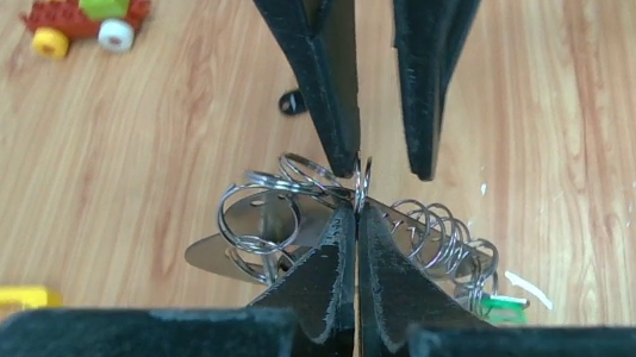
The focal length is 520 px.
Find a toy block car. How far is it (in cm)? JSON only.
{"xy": [61, 23], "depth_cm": 44.3}
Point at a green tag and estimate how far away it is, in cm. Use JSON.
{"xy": [503, 308], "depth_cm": 31.3}
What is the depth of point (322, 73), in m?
0.130
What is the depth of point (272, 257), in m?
0.147
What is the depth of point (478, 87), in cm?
38.7
